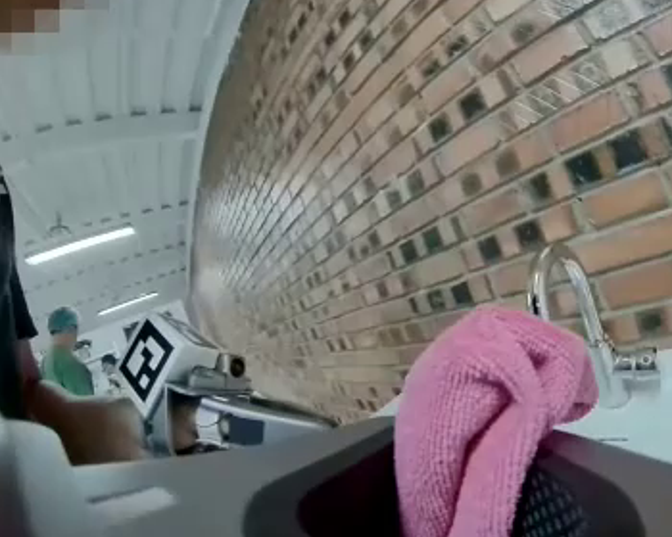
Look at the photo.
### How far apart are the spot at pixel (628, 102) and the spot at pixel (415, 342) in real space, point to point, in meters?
Roughly 0.644 m.

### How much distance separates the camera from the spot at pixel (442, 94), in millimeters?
Roughly 449 mm.

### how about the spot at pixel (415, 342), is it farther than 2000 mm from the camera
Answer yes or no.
No.

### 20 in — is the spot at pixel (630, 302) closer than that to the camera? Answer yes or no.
Yes.

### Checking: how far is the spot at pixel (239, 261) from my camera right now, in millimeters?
Roughly 1869 mm.

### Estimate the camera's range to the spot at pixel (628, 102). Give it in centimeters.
Roughly 20.7 cm.

